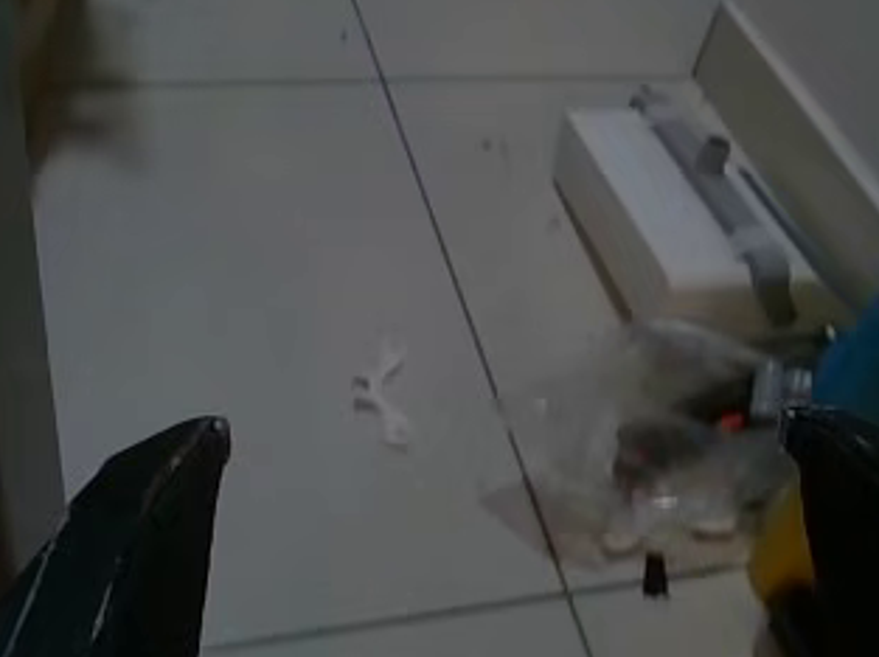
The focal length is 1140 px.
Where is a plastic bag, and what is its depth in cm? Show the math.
Position in the image: (647, 459)
Edge pixels: (531, 476), (759, 427)
Apparent size = sqrt((759 - 531)^2 + (476 - 427)^2) = 233 px
True size: about 18.5 cm
Distance from the camera = focal length * true size / apparent size = 1140 * 18.5 / 233 = 90.5 cm
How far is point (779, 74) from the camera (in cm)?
118.3
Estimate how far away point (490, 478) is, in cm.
89.2
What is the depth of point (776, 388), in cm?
91.9
